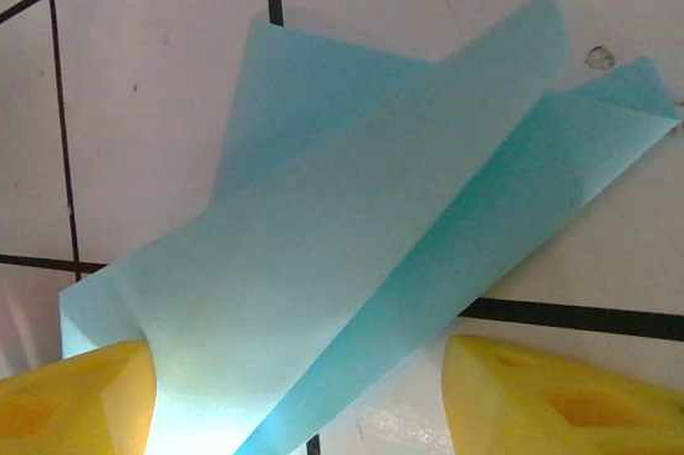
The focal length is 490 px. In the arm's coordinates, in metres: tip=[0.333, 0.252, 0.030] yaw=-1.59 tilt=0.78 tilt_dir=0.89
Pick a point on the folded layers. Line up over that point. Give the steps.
Folded layers: at (386, 240)
Where the gripper would land: (316, 354)
Offset right in the picture ≈ 0.015 m
Offset up in the picture ≈ 0.023 m
Picture right, in the arm's axes = (cos(yaw), sin(yaw)) = (cos(-1.59), sin(-1.59)) = (-0.019, -1.000)
Picture up, in the arm's axes = (-sin(yaw), cos(yaw)) = (1.000, -0.019)
Move = offset right * picture right + offset up * picture up = 0.015 * (-0.019, -1.000) + 0.023 * (1.000, -0.019) = (0.023, -0.015) m
New position = tip + move = (0.333, 0.252) + (0.023, -0.015) = (0.356, 0.237) m
Distance to move = sqrt(0.023^2 + (-0.015)^2) = 0.027 m
Lined up already (within 0.02 m)? 0.027 >= 0.02, so no
